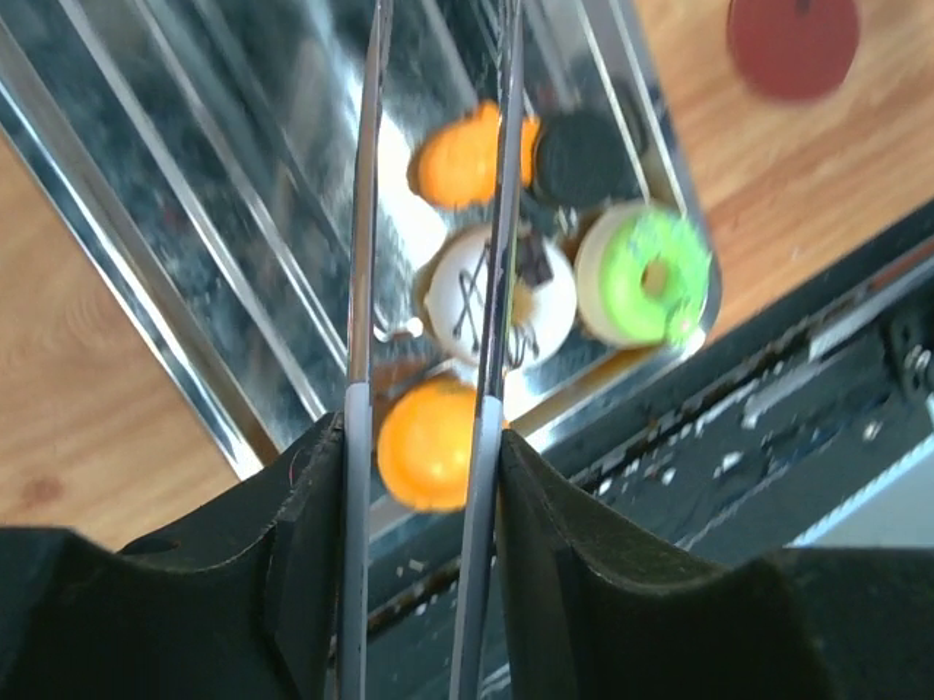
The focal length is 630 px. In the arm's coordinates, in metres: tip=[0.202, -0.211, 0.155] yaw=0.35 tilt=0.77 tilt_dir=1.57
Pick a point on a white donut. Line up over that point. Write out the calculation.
White donut: pixel (540, 328)
Where the gripper would land: (327, 347)
Offset right in the image ≈ 0.090 m
Offset up in the image ≈ 0.010 m
Image right, in the arm's axes = (cos(yaw), sin(yaw)) = (cos(0.35), sin(0.35)) = (0.939, 0.343)
Image up, in the arm's axes = (-sin(yaw), cos(yaw)) = (-0.343, 0.939)
Move = offset right × image right + offset up × image up = 0.090 × (0.939, 0.343) + 0.010 × (-0.343, 0.939) = (0.081, 0.040) m
Target = tip + move = (0.202, -0.211) + (0.081, 0.040) = (0.283, -0.171) m
Length of the move = √(0.081² + 0.040²) = 0.090 m
Lined up before moving (within 0.02 m)? 0.090 ≥ 0.02, so no
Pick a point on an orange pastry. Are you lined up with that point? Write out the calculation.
Orange pastry: pixel (454, 168)
Where the gripper would land: (327, 347)
Offset right in the image ≈ 0.051 m
Offset up in the image ≈ 0.078 m
Image right, in the arm's axes = (cos(yaw), sin(yaw)) = (cos(0.35), sin(0.35)) = (0.939, 0.343)
Image up, in the arm's axes = (-sin(yaw), cos(yaw)) = (-0.343, 0.939)
Move = offset right × image right + offset up × image up = 0.051 × (0.939, 0.343) + 0.078 × (-0.343, 0.939) = (0.021, 0.091) m
Target = tip + move = (0.202, -0.211) + (0.021, 0.091) = (0.223, -0.120) m
Length of the move = √(0.021² + 0.091²) = 0.093 m
Lined up (within 0.02 m)? 0.093 ≥ 0.02, so no
